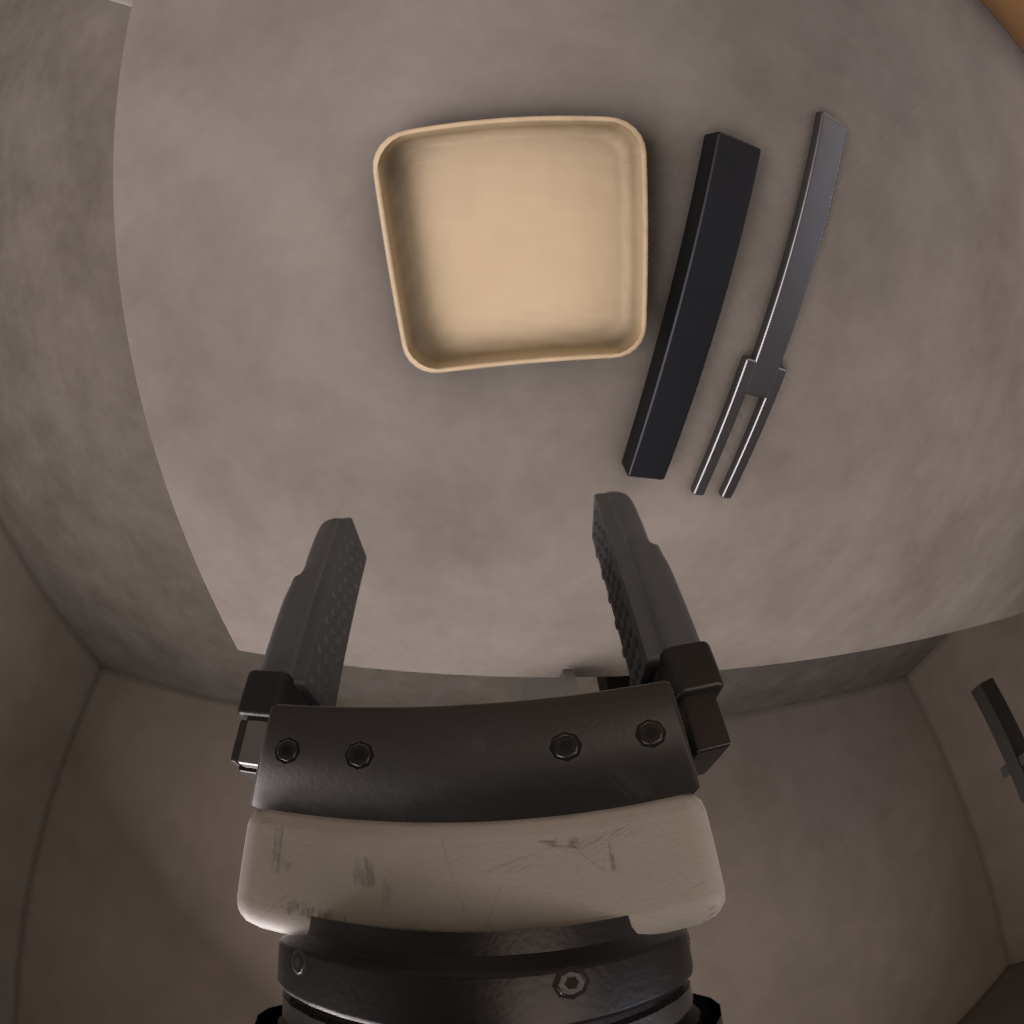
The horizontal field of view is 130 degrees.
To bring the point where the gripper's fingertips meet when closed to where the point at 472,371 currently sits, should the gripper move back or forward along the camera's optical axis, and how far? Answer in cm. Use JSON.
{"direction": "forward", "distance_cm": 12.7}

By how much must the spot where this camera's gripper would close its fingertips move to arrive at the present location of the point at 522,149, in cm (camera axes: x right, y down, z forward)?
(1.6, -18.6, 4.5)

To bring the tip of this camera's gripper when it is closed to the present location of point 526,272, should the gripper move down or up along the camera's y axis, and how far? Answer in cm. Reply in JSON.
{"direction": "up", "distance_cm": 13.3}

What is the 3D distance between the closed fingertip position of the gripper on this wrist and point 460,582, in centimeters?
24.7

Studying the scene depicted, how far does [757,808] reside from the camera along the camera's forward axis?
194.4 centimetres

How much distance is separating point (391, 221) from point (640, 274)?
0.130 meters

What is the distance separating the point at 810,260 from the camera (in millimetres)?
203

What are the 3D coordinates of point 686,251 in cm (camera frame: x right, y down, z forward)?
(9.4, -14.1, 20.3)

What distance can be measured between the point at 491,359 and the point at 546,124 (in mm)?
130

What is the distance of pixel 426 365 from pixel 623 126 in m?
0.162

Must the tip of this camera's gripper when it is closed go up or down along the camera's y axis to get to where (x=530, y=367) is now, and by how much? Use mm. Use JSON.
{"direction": "up", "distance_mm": 90}

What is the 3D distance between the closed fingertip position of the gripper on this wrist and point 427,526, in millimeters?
206

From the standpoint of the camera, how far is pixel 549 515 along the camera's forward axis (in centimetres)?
32.9

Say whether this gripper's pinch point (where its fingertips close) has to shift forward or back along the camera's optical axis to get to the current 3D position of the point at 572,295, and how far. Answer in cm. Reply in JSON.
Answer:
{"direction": "forward", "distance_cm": 9.7}

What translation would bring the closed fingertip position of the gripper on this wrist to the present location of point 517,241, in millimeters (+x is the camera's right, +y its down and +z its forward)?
(14, -146, 77)

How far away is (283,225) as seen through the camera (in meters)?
0.190

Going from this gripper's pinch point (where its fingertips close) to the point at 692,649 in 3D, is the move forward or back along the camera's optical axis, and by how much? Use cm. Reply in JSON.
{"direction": "back", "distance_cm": 5.0}

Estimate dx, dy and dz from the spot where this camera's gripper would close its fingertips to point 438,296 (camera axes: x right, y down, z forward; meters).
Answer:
(-0.029, -0.121, 0.094)

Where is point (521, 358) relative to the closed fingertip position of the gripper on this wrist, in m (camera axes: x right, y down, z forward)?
(0.016, -0.086, 0.101)

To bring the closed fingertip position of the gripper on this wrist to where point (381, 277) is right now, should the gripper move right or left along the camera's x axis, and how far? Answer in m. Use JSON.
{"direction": "left", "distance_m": 0.060}
